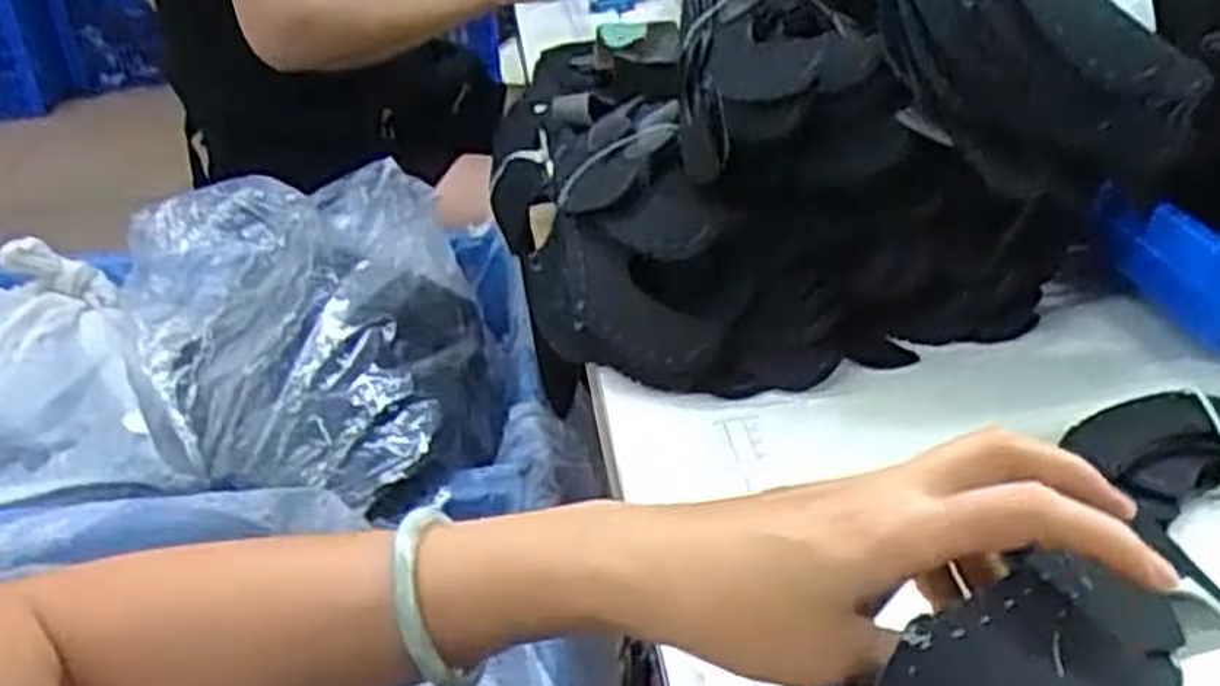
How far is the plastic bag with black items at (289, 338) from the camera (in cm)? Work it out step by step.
Edge pixels: (124, 338), (488, 338)
True size ≈ 27.1 cm
Size in pixels = 488 - 124 = 364 px
Focal length ≈ 1070 px
Depth = focal length × true size / size in pixels = 1070 × 27.1 / 364 = 79.7 cm
